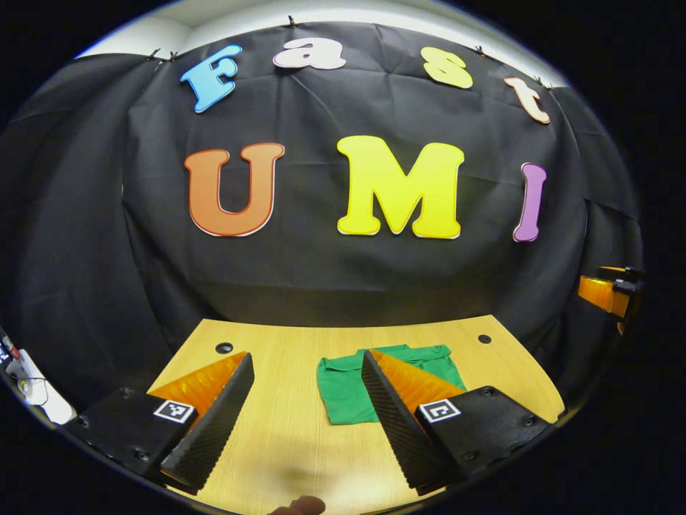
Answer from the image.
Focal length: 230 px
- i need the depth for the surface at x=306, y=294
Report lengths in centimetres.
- That's 62 centimetres.
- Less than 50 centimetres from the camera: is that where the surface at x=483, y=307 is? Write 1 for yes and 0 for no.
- 0
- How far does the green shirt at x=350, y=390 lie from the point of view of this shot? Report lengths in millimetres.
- The green shirt at x=350, y=390 sits about 440 millimetres away.
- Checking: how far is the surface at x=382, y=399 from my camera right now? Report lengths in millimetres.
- I'd estimate 99 millimetres.
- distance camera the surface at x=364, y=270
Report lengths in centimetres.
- It's 61 centimetres away.
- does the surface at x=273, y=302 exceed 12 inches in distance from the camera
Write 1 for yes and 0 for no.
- 1
